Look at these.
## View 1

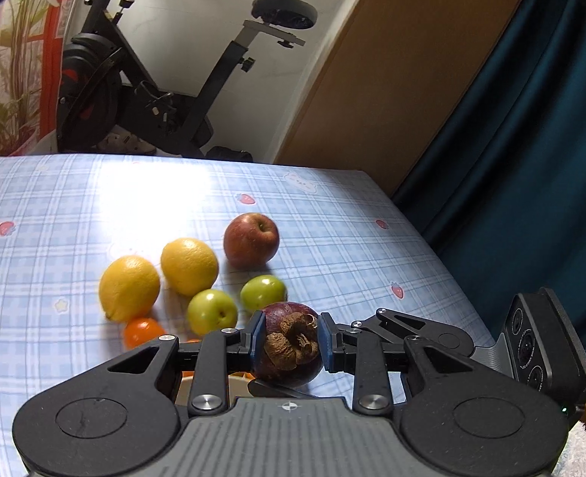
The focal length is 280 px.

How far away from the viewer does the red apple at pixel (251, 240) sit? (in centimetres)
about 29.2 centimeters

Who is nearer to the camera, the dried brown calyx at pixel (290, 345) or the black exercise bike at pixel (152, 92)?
the dried brown calyx

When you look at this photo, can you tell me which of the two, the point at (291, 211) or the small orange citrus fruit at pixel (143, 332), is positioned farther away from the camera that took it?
the point at (291, 211)

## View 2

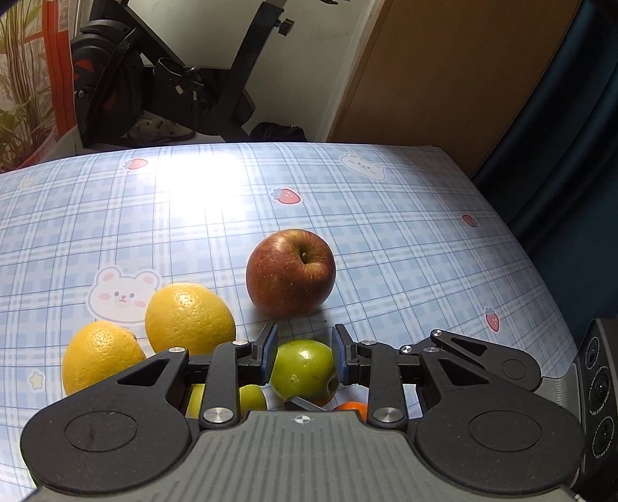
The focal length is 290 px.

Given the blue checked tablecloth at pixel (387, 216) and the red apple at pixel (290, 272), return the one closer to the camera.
the red apple

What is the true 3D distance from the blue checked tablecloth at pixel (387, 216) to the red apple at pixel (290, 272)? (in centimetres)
about 18.2 centimeters

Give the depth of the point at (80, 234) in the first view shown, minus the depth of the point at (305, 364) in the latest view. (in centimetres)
10.2 centimeters

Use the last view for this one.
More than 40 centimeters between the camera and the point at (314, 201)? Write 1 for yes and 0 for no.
0

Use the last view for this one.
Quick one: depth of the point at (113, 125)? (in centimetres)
about 81.4 centimeters

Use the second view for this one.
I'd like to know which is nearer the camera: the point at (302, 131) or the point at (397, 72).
the point at (397, 72)

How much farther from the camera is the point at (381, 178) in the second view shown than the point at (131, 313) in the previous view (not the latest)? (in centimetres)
16.4 centimeters

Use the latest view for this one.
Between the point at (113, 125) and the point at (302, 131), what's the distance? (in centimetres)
about 75.5 centimeters

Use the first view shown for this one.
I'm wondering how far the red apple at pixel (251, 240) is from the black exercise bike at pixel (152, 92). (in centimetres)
about 71.0 centimeters

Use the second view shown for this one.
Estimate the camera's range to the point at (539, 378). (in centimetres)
about 12.4 centimeters

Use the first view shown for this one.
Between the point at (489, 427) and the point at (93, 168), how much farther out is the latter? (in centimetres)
about 29.2 centimeters

